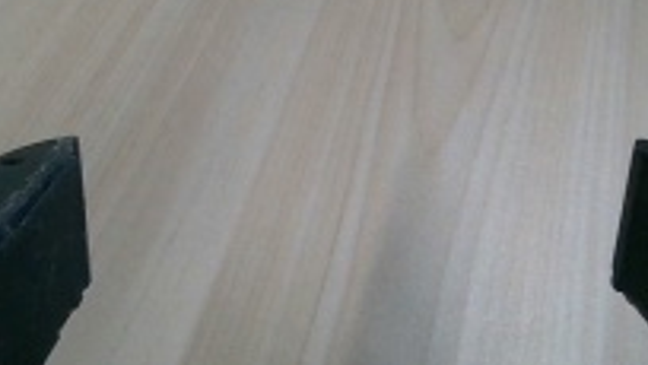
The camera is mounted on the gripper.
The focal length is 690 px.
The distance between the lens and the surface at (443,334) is 148 mm.
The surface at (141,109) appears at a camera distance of 162 mm.
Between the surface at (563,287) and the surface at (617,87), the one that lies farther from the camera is the surface at (617,87).
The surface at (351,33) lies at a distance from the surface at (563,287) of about 83 mm.
